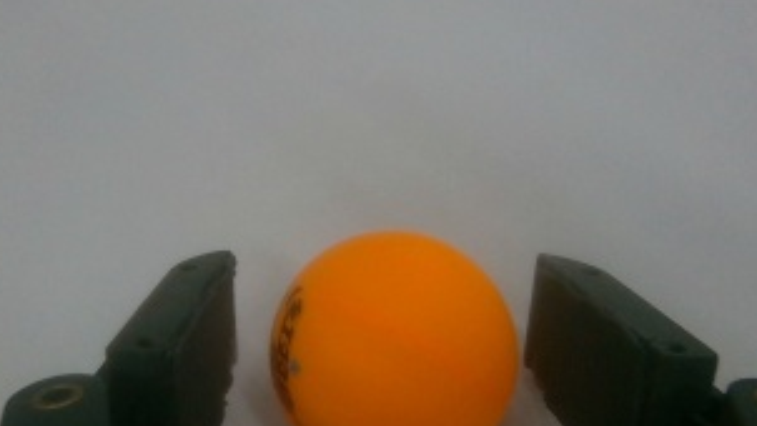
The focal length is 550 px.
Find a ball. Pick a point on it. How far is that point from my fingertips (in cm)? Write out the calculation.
Where the fingertips would meet: pixel (375, 284), depth ≈ 11.2 cm
Ball: pixel (394, 339), depth ≈ 7.6 cm
Forward = object depth - fingertip depth = 7.6 - 11.2 = -3.6 cm
Right of the fingertips ≈ 0.0 cm
Down from the fingertips ≈ 0.6 cm
Distance = sqrt(forward^2 + right^2 + down^2) = sqrt((-3.6)^2 + 0.0^2 + 0.6^2) = 3.6 cm
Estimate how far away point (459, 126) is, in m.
0.145
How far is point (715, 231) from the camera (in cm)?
12.6
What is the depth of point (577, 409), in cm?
8.0
